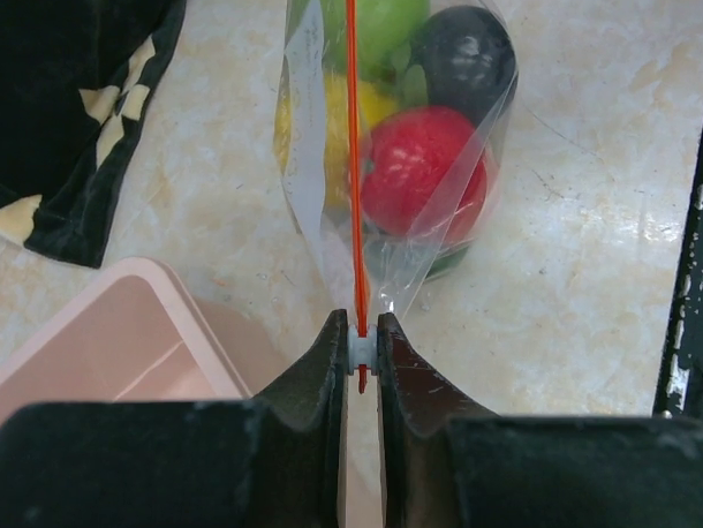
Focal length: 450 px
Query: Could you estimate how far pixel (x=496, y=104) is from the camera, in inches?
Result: 9.1
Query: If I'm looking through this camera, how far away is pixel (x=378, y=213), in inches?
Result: 8.3
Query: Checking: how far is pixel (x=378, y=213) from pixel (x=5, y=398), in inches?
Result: 10.3
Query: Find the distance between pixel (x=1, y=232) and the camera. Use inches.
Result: 18.4
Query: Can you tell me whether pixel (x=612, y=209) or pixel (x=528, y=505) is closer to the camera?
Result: pixel (x=528, y=505)
